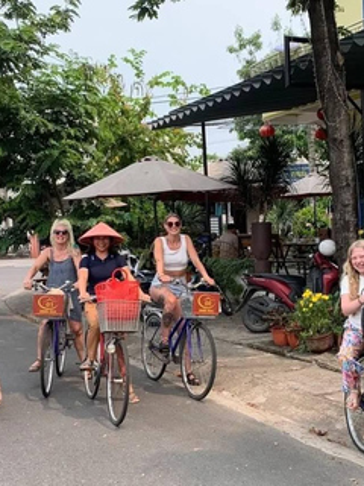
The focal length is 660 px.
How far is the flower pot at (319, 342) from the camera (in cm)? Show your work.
Endpoints: (305, 346), (334, 340)
Real size ≈ 35.4 cm
Size in the image = √((334 - 305)² + (346 - 340)²) = 30 px
Depth = focal length × real size / size in the image = 660 × 35.4 / 30 = 778.8 cm
